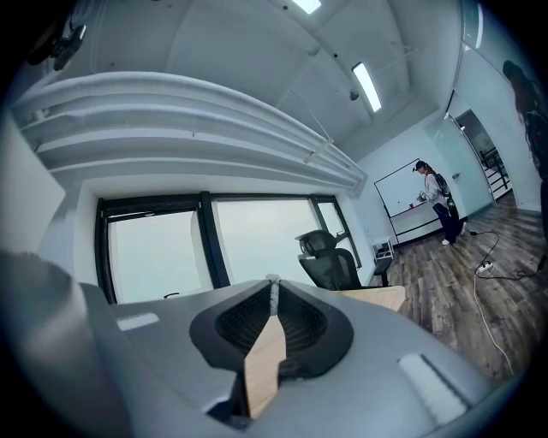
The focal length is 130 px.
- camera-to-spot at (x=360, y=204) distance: 9.7 feet.
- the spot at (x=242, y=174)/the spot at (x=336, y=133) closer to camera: The spot at (x=242, y=174).
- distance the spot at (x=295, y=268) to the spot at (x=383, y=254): 8.3 feet.
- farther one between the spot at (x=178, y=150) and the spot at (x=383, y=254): The spot at (x=383, y=254).
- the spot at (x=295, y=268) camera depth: 4.7 feet.
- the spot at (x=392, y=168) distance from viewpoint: 7.4 feet.
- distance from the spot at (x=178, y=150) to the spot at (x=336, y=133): 11.0 feet.
